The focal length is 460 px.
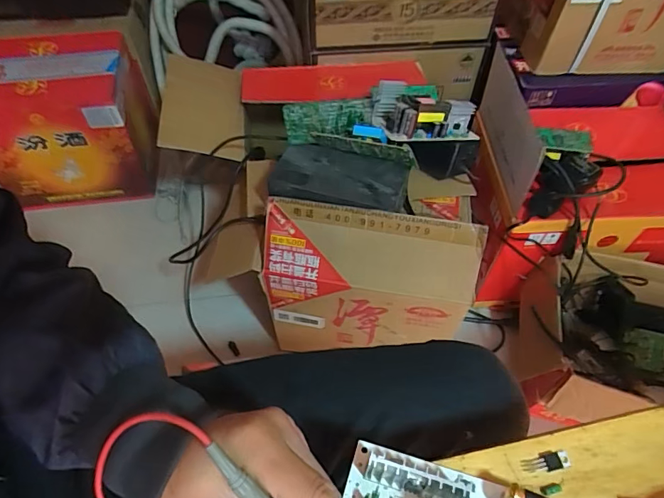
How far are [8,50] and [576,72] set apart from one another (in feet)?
3.831

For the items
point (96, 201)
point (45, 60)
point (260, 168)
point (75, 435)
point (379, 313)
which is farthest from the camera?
point (96, 201)

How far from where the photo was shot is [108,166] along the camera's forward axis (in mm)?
1050

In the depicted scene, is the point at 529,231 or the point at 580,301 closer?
the point at 529,231

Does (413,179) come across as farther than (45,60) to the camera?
No

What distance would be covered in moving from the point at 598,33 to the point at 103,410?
964 mm

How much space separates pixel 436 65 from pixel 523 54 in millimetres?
181

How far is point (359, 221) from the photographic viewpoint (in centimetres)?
64.3

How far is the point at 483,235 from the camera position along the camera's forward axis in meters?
0.614

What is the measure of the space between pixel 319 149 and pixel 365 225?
155mm

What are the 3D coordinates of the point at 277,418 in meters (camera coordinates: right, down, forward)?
(-0.030, 0.094, 0.248)

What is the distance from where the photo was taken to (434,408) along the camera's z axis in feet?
1.180

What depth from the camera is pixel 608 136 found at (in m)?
0.927

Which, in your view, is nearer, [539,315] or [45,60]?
[539,315]

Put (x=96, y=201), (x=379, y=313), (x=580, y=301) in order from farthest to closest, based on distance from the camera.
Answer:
(x=96, y=201) → (x=580, y=301) → (x=379, y=313)

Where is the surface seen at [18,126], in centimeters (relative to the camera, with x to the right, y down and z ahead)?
(-62.4, -24.0, 93.6)

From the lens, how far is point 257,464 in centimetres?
22.0

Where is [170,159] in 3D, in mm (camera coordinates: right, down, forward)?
(-402, -220, 1165)

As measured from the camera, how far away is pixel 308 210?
0.654 m

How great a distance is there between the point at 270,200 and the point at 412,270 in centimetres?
22.4

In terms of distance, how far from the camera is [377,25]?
3.135 feet

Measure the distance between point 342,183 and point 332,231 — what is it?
73 millimetres

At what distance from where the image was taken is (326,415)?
14.00 inches
